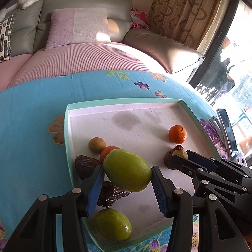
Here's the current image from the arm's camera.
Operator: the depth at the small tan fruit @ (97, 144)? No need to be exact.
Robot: 16 centimeters.
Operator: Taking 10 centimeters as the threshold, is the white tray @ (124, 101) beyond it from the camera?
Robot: Yes.
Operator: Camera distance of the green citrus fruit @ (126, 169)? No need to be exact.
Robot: 10 centimeters.
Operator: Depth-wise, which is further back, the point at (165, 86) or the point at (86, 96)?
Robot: The point at (165, 86).
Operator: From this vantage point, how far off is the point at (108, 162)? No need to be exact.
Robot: 10 centimeters.
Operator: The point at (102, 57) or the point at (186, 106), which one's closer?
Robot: The point at (186, 106).
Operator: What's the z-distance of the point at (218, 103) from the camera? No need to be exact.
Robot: 108 centimeters.
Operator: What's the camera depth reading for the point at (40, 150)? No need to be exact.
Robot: 16 centimeters.
